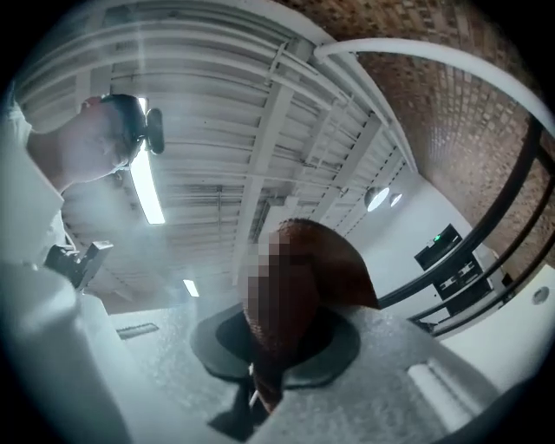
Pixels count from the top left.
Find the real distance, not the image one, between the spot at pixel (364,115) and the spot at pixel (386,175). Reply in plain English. Approximately 7.5 feet.
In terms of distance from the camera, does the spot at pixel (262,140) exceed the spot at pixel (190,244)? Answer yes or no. No
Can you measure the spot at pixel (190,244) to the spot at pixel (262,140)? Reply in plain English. 7.7 feet or so.
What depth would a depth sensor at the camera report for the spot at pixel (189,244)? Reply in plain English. Roughly 7.8 feet from the viewpoint.
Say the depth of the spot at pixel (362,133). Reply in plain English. Estimated at 6.4 feet.
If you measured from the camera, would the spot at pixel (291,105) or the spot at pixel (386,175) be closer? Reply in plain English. I'd say the spot at pixel (291,105).
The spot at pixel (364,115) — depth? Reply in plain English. The camera is 5.6 feet from the spot at pixel (364,115).
